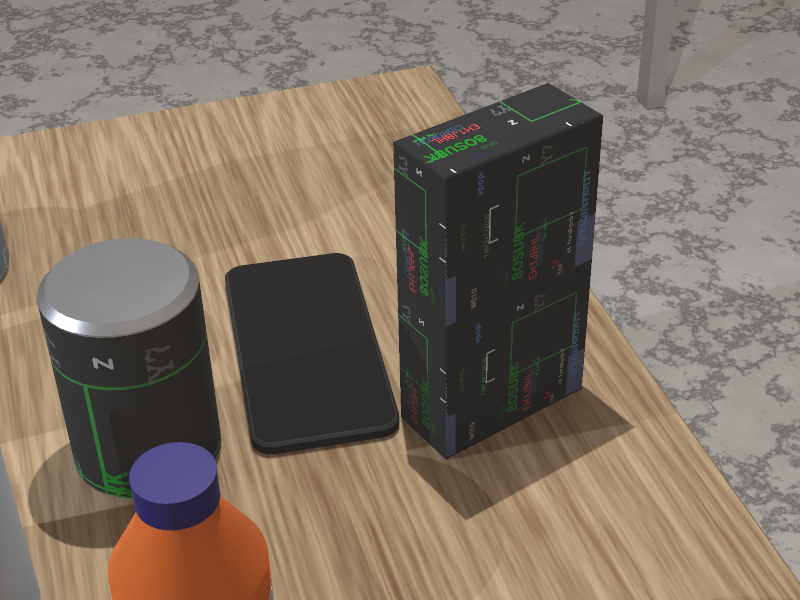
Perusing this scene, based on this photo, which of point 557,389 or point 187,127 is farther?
point 187,127

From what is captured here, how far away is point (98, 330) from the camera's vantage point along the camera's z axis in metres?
0.596

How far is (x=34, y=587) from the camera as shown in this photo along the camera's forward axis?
60.2 centimetres

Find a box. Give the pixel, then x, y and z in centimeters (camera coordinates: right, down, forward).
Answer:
(494,263), at (4.4, -1.7, 62.6)

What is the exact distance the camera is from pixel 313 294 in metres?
0.779

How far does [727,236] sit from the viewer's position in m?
2.042

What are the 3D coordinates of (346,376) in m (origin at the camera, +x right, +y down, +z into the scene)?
(-0.028, 0.041, 0.720)

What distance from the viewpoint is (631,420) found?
700mm

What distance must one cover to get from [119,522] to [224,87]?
187.2 centimetres

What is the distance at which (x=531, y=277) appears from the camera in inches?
25.47

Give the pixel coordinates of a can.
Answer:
(128, 356)

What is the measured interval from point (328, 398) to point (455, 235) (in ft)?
0.482

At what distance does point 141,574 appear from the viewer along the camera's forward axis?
18.59 inches

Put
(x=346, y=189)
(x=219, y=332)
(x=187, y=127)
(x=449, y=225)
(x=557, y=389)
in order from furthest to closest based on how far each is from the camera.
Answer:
(x=187, y=127) > (x=346, y=189) > (x=219, y=332) > (x=557, y=389) > (x=449, y=225)

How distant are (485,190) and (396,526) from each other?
0.551ft

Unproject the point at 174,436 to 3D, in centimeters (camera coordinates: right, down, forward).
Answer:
(-10.7, 6.5, 64.1)

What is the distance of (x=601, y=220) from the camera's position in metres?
2.083

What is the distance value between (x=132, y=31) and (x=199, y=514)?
7.544ft
